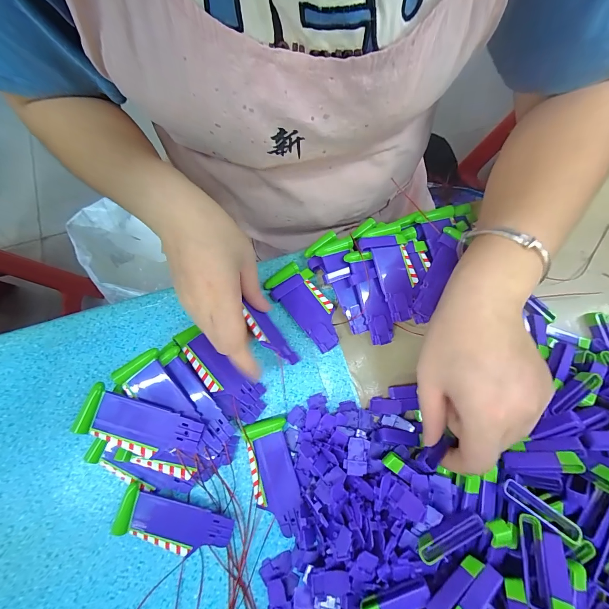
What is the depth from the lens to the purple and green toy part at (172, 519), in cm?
23.2
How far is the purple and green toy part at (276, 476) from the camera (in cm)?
24.4
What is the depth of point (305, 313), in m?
0.281
